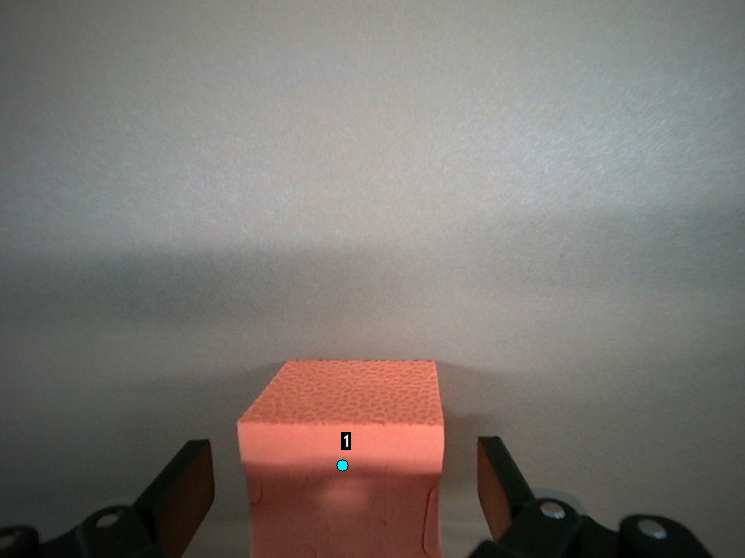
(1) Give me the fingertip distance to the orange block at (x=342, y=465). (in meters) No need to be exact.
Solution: Distance from the claw tips to the orange block at (x=342, y=465) is estimated at 0.04 metres.
